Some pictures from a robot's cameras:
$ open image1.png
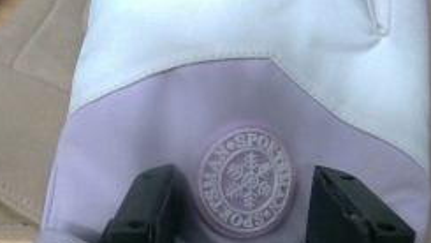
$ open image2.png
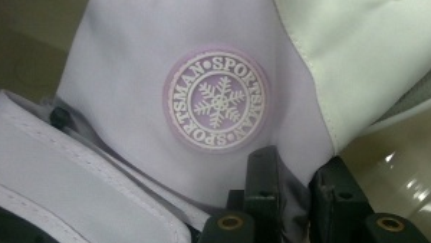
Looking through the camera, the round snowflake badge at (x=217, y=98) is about 9.1cm away.
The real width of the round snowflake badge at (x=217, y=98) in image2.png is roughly 2.9cm.
